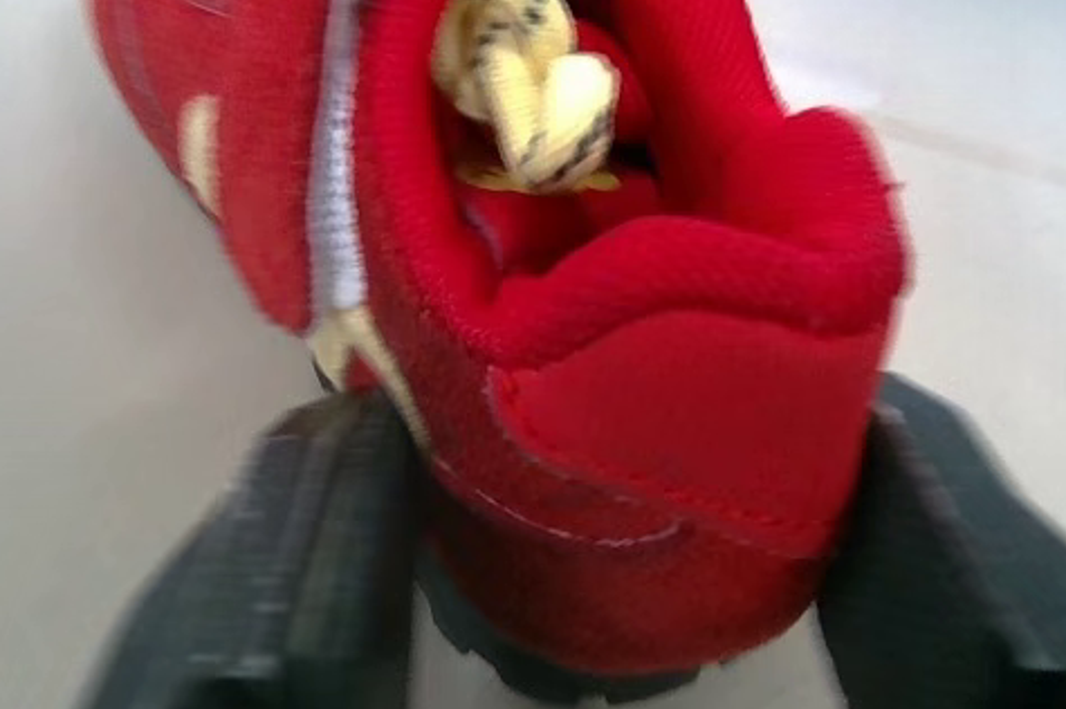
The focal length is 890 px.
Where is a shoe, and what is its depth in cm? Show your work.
Pixel: (481, 129)
Edge pixels: (316, 359), (762, 60)
Size in the image = √((762 − 316)² + (359 − 60)²) = 537 px
True size ≈ 5.0 cm
Distance = focal length × true size ÷ size in the image = 890 × 5.0 ÷ 537 = 8.3 cm
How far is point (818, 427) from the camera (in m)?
0.066
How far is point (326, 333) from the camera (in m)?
0.083
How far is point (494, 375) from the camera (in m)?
0.065
